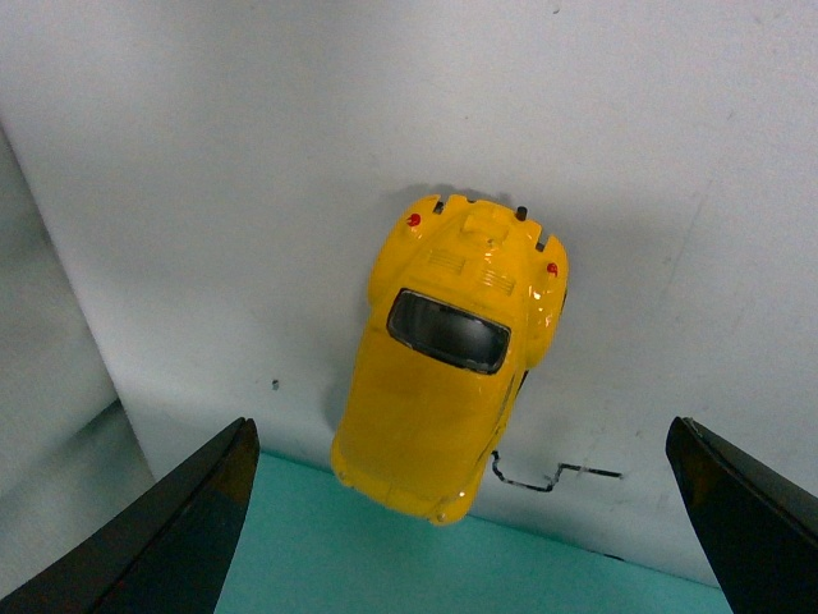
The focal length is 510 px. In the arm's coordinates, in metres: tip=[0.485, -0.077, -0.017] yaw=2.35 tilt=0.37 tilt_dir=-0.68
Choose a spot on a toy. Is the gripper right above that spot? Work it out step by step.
Toy: pixel (467, 288)
Spot straight below the gripper: (465, 393)
Offset right in the picture ≈ -0.004 m
Offset up in the picture ≈ 0.020 m
Picture right, in the arm's axes = (cos(yaw), sin(yaw)) = (cos(2.35), sin(2.35)) = (-0.703, 0.711)
Picture up, in the arm's axes = (-sin(yaw), cos(yaw)) = (-0.711, -0.703)
Move = offset right × picture right + offset up × picture up = -0.004 × (-0.703, 0.711) + 0.020 × (-0.711, -0.703) = (-0.011, -0.017) m
Goal = tip + move = (0.485, -0.077) + (-0.011, -0.017) = (0.474, -0.094) m
Distance to move = √((-0.011)² + (-0.017)²) = 0.02025 m
Lined up (within 0.02 m)? 0.02025 ≥ 0.02, so no
